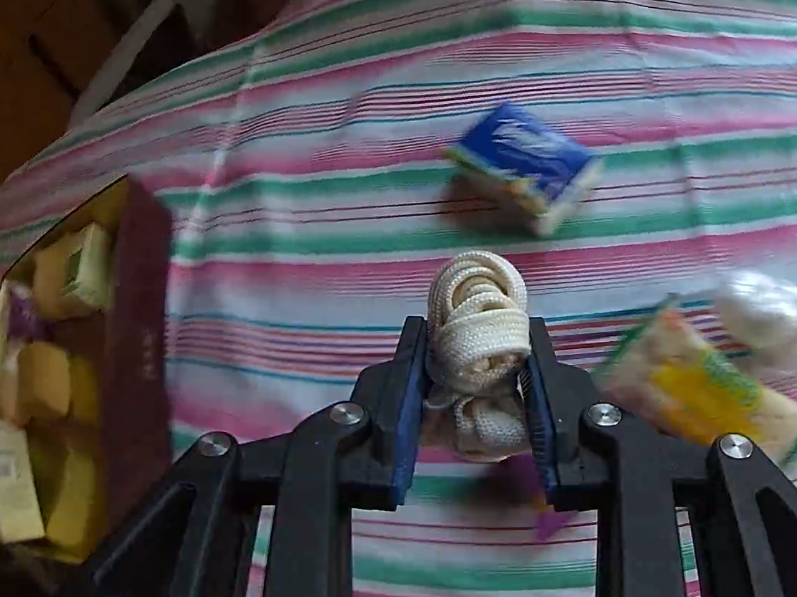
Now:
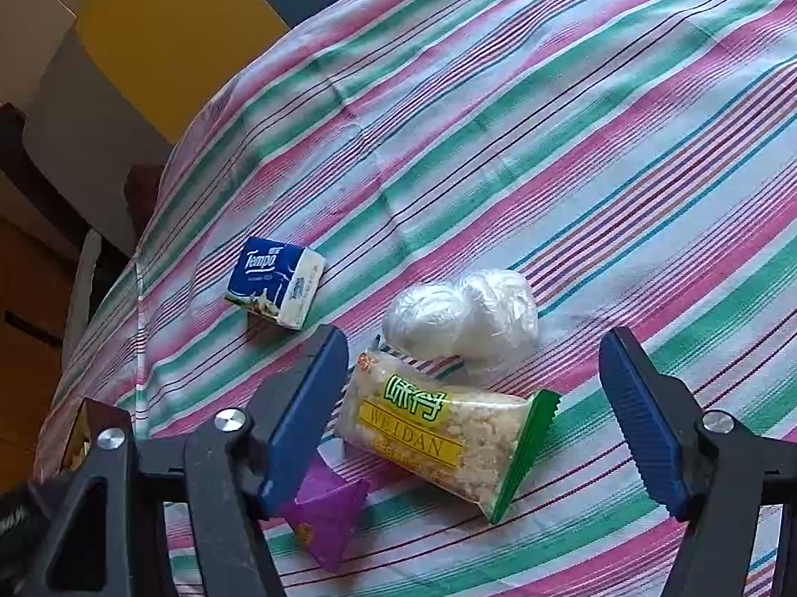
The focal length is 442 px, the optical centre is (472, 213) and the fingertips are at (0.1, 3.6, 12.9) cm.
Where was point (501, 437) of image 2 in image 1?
[786, 436]
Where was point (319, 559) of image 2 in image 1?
[543, 519]
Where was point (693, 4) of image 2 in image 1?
out of view
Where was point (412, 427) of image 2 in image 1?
[724, 407]
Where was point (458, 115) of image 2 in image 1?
[761, 123]
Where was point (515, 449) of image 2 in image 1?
[791, 448]
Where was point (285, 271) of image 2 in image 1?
[563, 168]
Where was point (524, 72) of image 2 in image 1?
out of view
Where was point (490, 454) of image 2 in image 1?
[777, 449]
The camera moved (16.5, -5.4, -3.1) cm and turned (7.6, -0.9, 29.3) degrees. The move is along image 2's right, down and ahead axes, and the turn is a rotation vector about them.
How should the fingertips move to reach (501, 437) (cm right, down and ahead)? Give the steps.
Same point in image 1: (786, 436)
Lens distortion: too large to triangulate
Estimated depth ~ 15.9 cm
Right of the camera ~ 1.2 cm
Down from the camera ~ 8.9 cm
From the fingertips = (right, down, depth) - fingertips = (1.2, 8.9, 15.9) - (0.1, 3.6, 12.9) = (1.1, 5.3, 3.0) cm
Between the fingers? no
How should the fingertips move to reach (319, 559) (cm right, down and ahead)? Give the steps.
Same point in image 1: (543, 519)
Lens distortion: too large to triangulate
Estimated depth ~ 15.6 cm
Right of the camera ~ -7.4 cm
Down from the camera ~ 16.8 cm
From the fingertips = (right, down, depth) - fingertips = (-7.4, 16.8, 15.6) - (0.1, 3.6, 12.9) = (-7.5, 13.2, 2.7) cm
Between the fingers? no
